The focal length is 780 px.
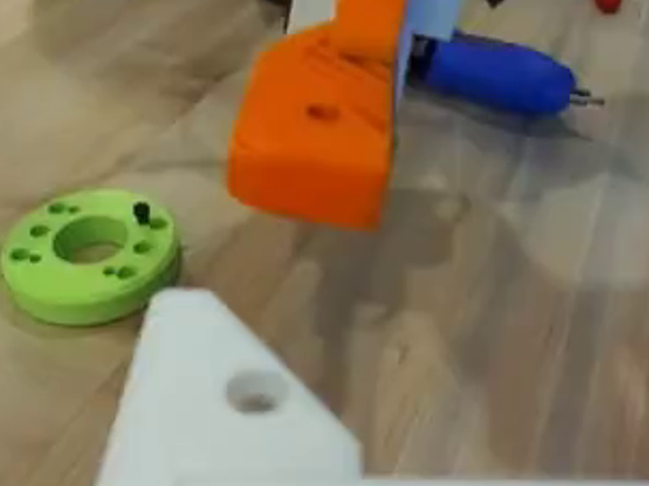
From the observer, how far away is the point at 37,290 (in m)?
0.38

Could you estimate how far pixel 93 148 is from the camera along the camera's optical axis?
0.51 metres

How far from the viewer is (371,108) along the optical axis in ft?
0.66

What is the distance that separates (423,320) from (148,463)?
29.3 cm

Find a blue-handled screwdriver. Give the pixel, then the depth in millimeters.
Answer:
(504,73), 522 millimeters

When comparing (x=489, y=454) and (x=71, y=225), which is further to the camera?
(x=71, y=225)

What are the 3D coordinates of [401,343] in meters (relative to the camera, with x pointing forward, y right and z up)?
(0.382, 0.038, -0.049)

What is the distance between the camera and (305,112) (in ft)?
0.64

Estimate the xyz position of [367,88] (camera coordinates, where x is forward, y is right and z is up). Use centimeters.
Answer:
(20.8, 1.2, 4.2)

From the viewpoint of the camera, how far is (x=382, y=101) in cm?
20.3

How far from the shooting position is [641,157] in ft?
1.67

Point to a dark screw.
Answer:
[142, 213]

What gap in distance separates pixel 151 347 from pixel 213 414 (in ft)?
0.07

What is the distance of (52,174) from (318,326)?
0.680 ft

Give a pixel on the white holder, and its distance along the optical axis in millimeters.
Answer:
(223, 433), 116 millimeters

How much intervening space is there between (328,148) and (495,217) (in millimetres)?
295

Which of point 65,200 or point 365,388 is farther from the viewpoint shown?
point 65,200

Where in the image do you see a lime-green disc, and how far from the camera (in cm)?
(91, 257), 42.4 cm

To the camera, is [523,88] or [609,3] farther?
[609,3]

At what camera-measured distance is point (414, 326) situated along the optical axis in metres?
0.39

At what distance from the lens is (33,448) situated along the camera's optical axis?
0.34 m
